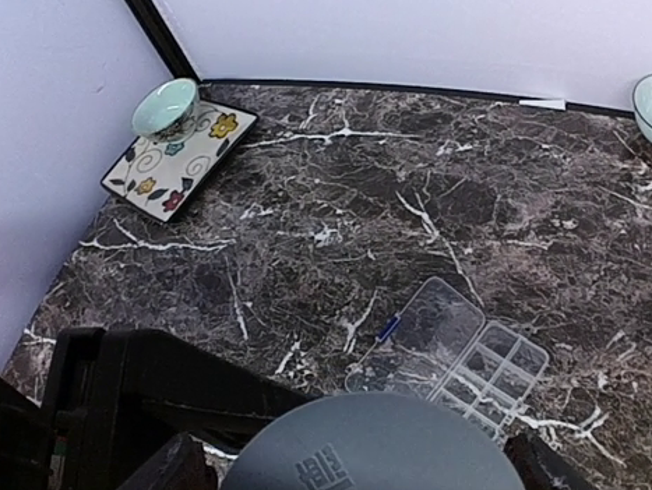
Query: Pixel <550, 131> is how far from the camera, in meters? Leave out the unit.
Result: 0.507
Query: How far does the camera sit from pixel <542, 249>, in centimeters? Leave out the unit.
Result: 43.7
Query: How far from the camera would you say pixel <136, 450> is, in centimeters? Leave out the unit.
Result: 10.9
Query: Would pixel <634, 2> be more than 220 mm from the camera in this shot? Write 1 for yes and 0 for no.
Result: 1
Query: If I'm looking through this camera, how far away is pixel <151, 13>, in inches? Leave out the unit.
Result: 28.6
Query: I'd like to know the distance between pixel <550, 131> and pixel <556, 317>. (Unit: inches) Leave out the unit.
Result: 9.2
